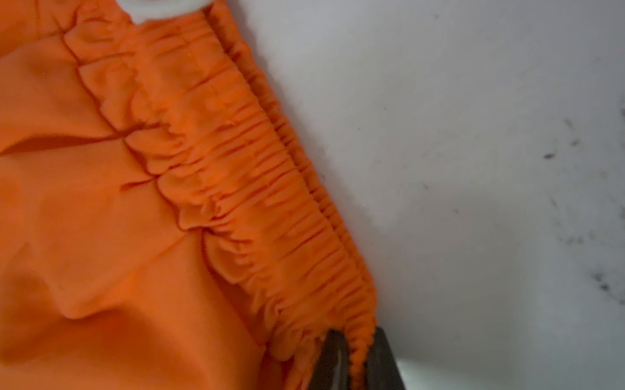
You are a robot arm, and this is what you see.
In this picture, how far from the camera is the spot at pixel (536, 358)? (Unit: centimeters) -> 8.1
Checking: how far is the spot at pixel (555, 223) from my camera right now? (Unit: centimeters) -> 7.3
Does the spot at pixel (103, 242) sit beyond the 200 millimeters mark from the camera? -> no
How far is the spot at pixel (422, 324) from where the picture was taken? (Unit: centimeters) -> 9.4
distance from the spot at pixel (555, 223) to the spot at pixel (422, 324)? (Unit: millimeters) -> 50
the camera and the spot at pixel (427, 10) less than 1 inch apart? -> no
